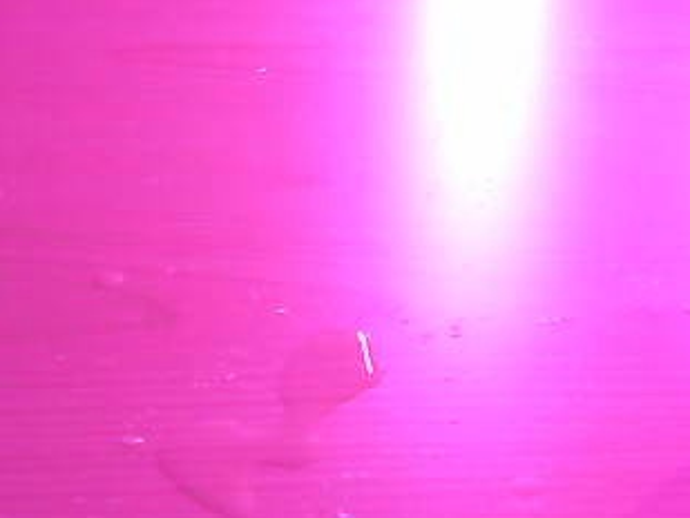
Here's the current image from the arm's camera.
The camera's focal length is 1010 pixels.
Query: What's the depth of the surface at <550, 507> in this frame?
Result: 277 mm
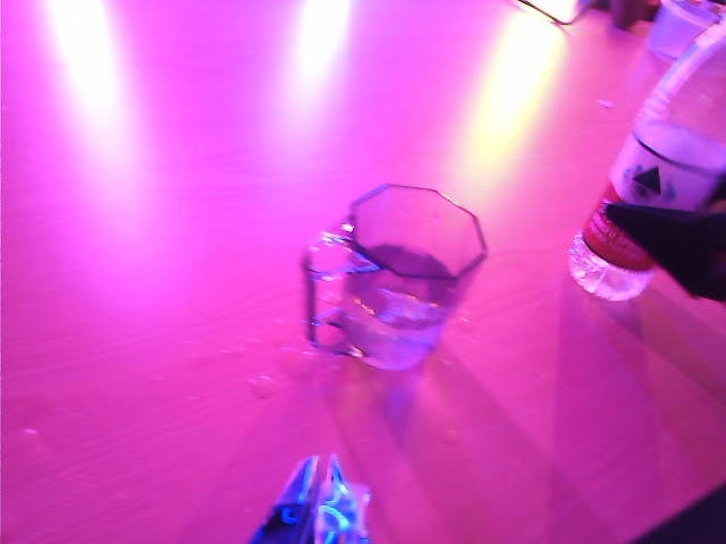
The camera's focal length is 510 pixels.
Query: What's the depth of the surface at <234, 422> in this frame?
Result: 305 mm
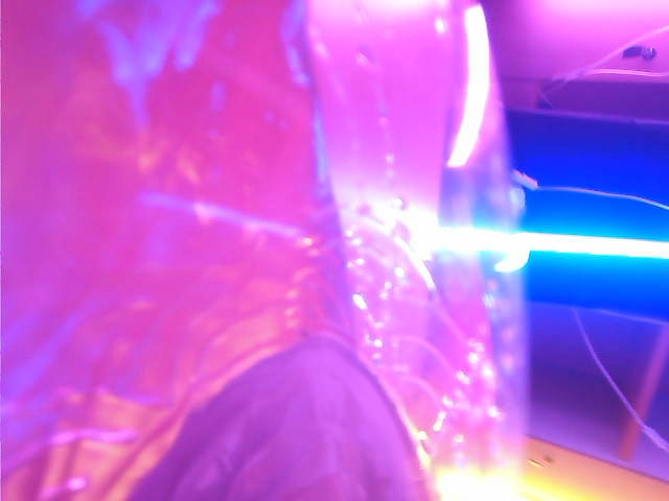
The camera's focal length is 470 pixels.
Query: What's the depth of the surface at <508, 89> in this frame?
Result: 1095 mm
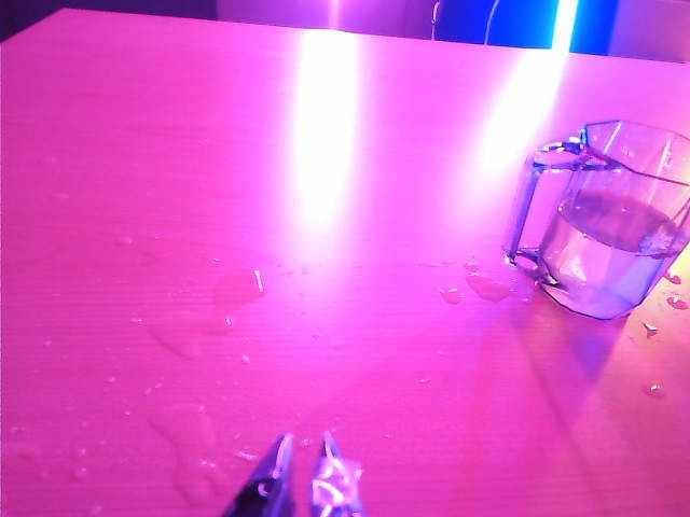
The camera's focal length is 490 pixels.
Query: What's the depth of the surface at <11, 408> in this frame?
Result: 224 mm
